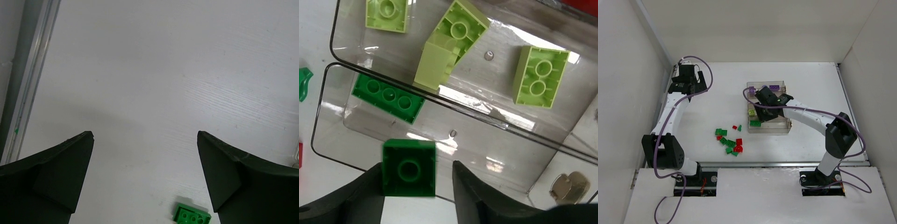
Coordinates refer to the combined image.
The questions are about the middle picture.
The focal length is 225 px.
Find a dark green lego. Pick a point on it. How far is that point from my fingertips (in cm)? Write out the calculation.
Where the fingertips would meet: pixel (419, 166), depth ≈ 14.9 cm
Dark green lego: pixel (409, 168), depth ≈ 12.6 cm
Forward = object depth − fingertip depth = 12.6 − 14.9 = -2.3 cm
Right of the fingertips ≈ -0.5 cm
Down from the fingertips ≈ -0.2 cm
Straight-line distance = √(forward² + right² + down²) = √((-2.3)² + (-0.5)² + (-0.2)²) = 2.4 cm
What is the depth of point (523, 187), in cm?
25.4
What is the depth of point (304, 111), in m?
0.230
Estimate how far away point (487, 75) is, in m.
0.207
